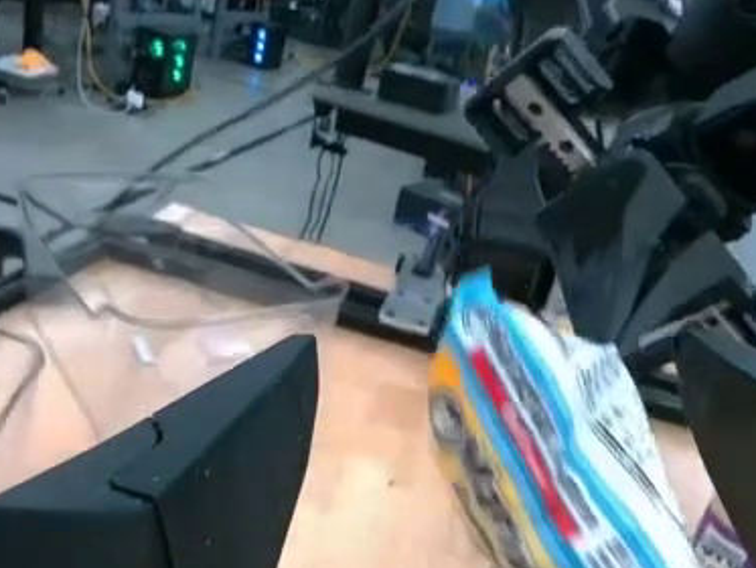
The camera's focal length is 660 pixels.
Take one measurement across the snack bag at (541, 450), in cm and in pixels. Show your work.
Real span ≈ 6.7 cm
Opposite edges: (453, 482), (646, 414)
Apparent span = sqrt((646 - 453)^2 + (482 - 414)^2) = 205 px
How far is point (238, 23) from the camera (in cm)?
549.9
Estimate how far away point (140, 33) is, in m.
4.32
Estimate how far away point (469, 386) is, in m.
0.20
